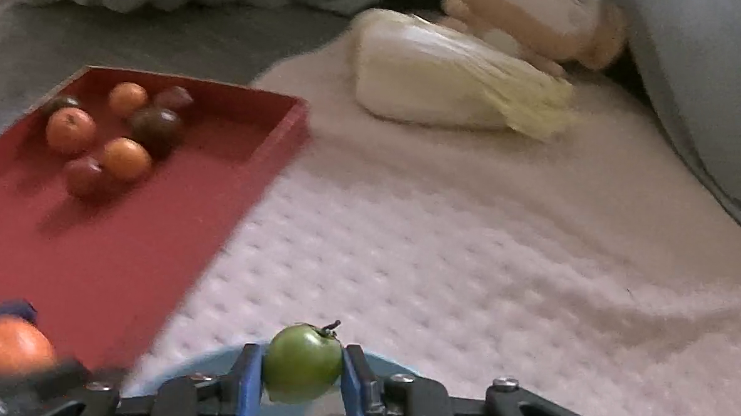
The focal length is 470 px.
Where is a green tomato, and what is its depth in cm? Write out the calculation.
Pixel: (302, 364)
Edges: (300, 324), (304, 401)
Apparent size = √((304 - 300)² + (401 - 324)²) = 77 px
True size ≈ 2.4 cm
Distance from the camera = focal length · true size / apparent size = 470 · 2.4 / 77 = 14.6 cm
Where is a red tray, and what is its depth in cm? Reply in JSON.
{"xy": [103, 274], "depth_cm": 27.5}
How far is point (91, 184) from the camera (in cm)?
30.4
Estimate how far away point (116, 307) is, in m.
0.258
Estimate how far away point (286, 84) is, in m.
0.386
